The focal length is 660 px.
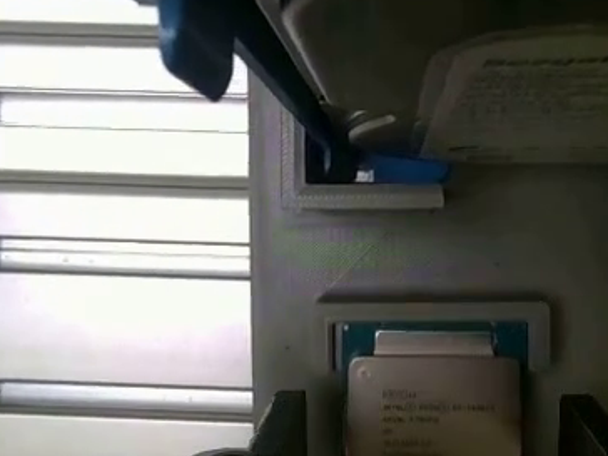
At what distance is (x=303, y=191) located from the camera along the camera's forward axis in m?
0.131

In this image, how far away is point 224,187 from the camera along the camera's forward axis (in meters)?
0.180

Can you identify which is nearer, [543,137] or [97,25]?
[543,137]

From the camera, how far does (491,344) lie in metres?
0.156

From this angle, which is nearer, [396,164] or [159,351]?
[396,164]

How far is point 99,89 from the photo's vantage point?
0.184 m

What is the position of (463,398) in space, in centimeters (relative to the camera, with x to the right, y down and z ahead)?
(3.8, 4.1, 15.5)

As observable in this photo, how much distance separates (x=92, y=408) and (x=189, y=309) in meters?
0.041

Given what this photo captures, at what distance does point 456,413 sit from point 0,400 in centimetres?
12.9

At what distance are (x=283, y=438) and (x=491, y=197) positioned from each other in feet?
0.264

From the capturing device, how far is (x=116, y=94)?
18.4 cm

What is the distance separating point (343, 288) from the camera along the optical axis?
169 millimetres

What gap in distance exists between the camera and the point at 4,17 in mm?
187

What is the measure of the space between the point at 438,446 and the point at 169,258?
0.283 feet

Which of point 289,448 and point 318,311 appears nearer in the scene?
point 289,448

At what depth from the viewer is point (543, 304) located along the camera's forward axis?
0.155 m

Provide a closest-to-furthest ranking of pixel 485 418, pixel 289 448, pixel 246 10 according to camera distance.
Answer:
pixel 246 10
pixel 289 448
pixel 485 418

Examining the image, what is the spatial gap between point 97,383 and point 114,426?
0.013 meters

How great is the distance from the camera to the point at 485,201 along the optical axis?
0.164m

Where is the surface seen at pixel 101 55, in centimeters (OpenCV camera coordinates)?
(-5.4, -4.7, 18.4)

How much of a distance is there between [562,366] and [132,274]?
11.7 cm

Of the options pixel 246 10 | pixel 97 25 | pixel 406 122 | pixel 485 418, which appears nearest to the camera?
pixel 246 10

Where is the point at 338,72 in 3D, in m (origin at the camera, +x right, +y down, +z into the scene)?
(0.003, -0.015, 0.062)
